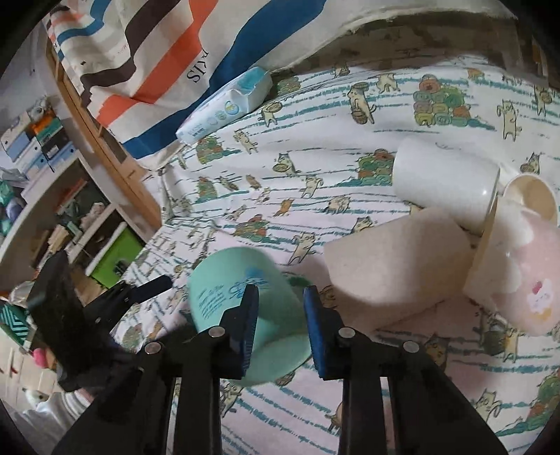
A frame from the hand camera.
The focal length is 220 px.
The distance from the camera to the surface at <155, 261> is forty-four centimetres.
The distance from the camera to the surface at <290, 254> is twenty-seven centimetres.
The distance from the camera to the cup located at <224, 283> is fifteen centimetres.
The distance from the camera to the table located at <262, 216> is thirty-six centimetres.
The distance from the camera to the surface at <398, 356> is six centimetres.
The distance from the camera to the surface at <344, 129> is twenty-five centimetres.
When the surface at <181, 89> and the surface at <332, 395> are compared by distance to the camera, the closer is the surface at <332, 395>.
